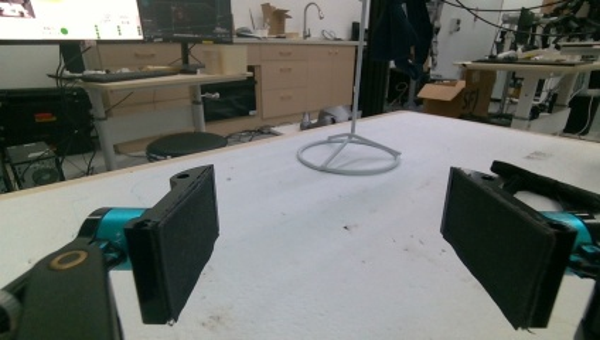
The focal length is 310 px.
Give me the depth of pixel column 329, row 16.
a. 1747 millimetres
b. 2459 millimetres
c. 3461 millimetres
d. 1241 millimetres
c
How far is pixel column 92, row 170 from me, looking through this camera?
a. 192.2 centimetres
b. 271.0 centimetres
a
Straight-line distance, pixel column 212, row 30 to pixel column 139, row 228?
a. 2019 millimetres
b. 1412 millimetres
a
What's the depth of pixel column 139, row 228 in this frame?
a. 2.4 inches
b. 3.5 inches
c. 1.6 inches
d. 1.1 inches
a
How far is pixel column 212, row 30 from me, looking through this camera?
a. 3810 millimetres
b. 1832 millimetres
b
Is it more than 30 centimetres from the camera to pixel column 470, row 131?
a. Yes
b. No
a
